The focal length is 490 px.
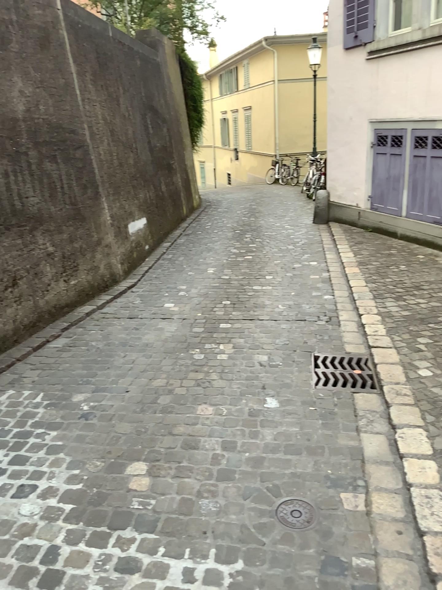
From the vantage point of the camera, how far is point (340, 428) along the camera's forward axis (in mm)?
2514

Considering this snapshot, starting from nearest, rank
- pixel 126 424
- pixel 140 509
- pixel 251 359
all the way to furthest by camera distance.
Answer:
pixel 140 509, pixel 126 424, pixel 251 359

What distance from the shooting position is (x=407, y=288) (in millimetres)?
4664

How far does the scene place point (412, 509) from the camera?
1927 mm

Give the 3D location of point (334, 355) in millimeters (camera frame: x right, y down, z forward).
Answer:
(766, 422, 3352)

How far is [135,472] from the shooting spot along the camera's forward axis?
7.31ft

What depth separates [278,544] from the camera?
71.5 inches

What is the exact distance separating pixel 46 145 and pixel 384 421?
3.42 meters

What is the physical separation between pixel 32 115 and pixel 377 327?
10.6 feet

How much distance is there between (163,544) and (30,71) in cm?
376

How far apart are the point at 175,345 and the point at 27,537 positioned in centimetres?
186

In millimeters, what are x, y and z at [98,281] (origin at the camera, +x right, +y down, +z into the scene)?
(-1220, -120, 4859)

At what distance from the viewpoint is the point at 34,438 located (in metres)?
2.52

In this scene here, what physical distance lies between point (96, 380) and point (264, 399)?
1086 mm

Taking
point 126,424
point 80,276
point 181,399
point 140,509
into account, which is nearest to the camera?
point 140,509

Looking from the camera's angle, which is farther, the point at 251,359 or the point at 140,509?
the point at 251,359

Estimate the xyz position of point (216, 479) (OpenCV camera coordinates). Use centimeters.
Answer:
(-2, 82, 217)

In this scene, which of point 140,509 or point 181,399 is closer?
point 140,509

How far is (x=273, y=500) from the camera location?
6.68ft

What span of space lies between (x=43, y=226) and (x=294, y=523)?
10.3 ft

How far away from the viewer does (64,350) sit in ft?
11.8

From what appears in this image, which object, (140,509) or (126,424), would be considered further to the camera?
(126,424)

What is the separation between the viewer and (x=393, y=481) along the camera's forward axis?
6.94 feet
